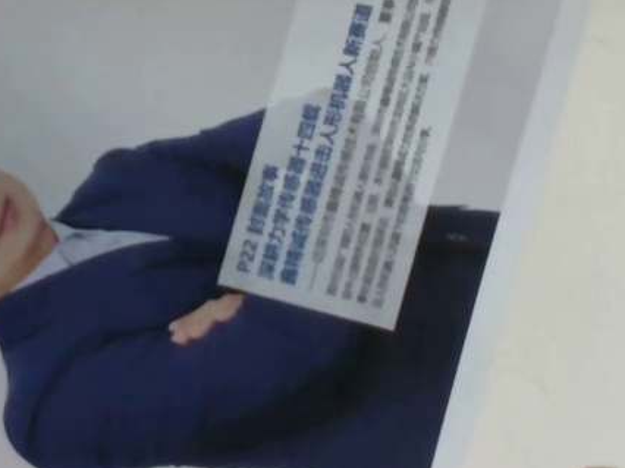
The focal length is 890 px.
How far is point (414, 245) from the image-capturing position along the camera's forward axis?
0.240m

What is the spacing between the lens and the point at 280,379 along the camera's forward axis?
0.239m

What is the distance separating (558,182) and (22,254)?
16.4 centimetres

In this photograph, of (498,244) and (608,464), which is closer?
(498,244)

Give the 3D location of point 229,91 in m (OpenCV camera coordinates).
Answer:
(-0.023, -0.040, 0.254)

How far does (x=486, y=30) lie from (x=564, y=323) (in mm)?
93

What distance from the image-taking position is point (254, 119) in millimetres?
252

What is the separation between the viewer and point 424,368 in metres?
0.234

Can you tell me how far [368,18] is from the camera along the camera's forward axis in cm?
25.1

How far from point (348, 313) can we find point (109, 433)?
7.4 centimetres

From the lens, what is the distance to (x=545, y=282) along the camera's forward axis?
0.279 meters

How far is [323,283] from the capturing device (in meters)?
0.241

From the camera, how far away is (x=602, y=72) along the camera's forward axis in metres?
0.287

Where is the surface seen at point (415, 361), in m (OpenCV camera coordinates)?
(0.027, 0.034, 0.235)

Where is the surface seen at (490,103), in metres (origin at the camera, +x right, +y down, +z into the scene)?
(0.047, -0.035, 0.243)

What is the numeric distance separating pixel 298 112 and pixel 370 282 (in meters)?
0.052

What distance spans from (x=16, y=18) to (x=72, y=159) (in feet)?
0.150

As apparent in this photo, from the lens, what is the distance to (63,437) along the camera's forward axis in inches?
9.56

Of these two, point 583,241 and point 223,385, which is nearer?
point 223,385

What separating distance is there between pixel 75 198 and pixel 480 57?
11.9cm
